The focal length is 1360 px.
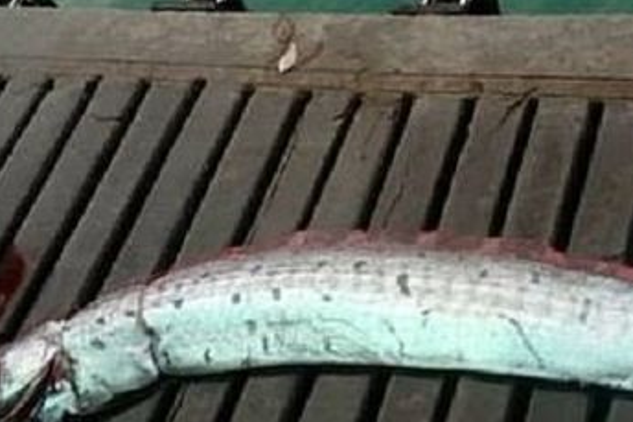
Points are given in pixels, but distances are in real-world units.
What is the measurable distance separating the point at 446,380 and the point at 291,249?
0.74 metres

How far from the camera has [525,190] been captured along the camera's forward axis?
4.92m

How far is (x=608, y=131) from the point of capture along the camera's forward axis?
5.02 m

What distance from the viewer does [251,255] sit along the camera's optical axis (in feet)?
15.9

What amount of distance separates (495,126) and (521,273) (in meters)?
1.01

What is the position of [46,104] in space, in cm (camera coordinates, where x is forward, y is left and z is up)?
(624, 120, 48)

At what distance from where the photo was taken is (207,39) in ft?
20.3

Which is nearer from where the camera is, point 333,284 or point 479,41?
point 333,284

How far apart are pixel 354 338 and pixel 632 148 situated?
1.27 metres

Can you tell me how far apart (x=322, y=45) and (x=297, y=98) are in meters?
0.32

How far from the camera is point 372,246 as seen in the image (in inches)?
184

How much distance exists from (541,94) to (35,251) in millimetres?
2108

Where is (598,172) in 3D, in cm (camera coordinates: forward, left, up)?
(489, -102, 14)

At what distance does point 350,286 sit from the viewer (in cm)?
456

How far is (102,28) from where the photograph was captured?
6.51 m

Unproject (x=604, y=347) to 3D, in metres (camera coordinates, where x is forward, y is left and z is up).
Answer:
(4.17, -0.89, -0.42)

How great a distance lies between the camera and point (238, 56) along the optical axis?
6023 millimetres

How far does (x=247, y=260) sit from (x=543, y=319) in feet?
3.70

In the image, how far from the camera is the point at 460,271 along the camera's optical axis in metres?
4.45

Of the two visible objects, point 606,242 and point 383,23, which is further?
point 383,23

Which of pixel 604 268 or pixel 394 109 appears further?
pixel 394 109
